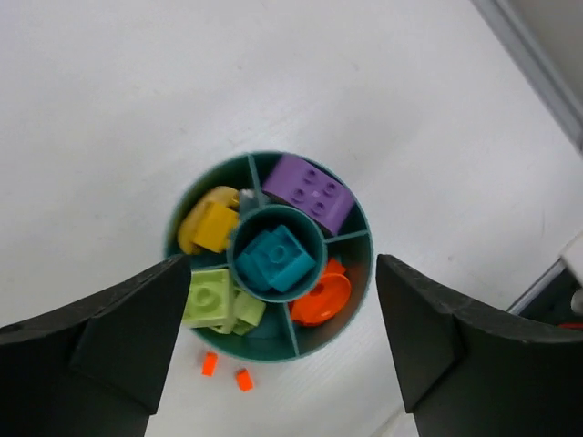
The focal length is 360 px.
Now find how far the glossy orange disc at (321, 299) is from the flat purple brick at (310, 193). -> The vector from the flat purple brick at (310, 193) to the glossy orange disc at (321, 299) has a length of 3.5 in.
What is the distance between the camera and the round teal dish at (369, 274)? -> The depth at the round teal dish at (369, 274) is 10.4 in.
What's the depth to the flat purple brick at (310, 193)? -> In this image, the depth of the flat purple brick at (310, 193) is roughly 9.6 in.
